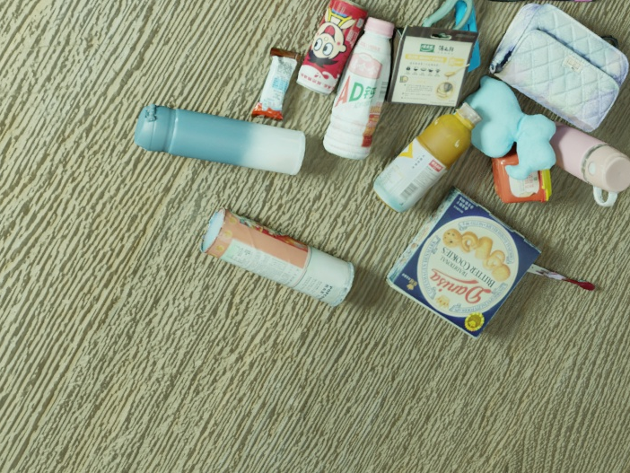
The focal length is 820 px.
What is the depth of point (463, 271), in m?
1.279
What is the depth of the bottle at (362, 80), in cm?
116.1
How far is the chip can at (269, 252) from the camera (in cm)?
118.1
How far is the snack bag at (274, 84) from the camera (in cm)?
113.8
